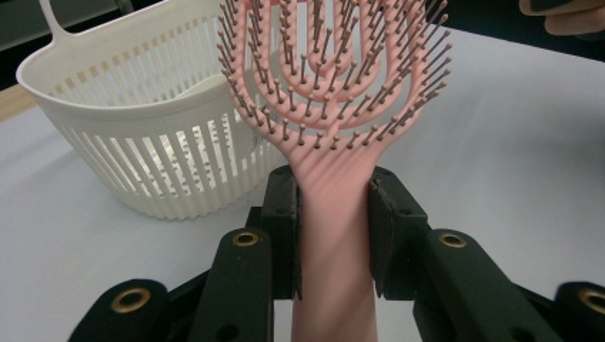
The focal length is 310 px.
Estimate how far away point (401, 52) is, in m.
0.088
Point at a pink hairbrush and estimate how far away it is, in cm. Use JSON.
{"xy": [311, 89], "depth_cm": 8.1}
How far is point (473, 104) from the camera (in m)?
0.320
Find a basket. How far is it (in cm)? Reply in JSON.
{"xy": [160, 136], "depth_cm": 15.2}
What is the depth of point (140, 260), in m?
0.196
